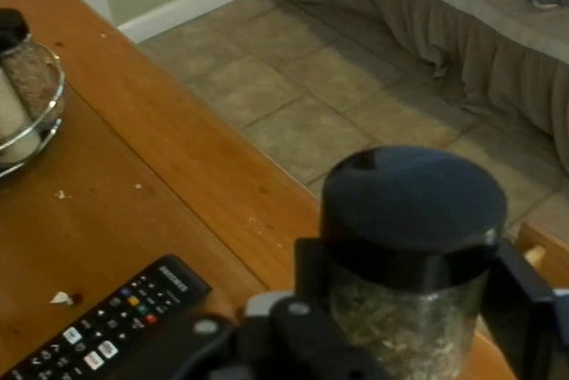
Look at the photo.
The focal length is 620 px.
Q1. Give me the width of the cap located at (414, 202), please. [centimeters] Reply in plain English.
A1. Probably around 4.1 cm.

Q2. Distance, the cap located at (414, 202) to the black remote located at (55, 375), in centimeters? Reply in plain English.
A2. Just about 28.9 cm.

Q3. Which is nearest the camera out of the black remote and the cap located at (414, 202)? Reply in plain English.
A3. That would be the cap.

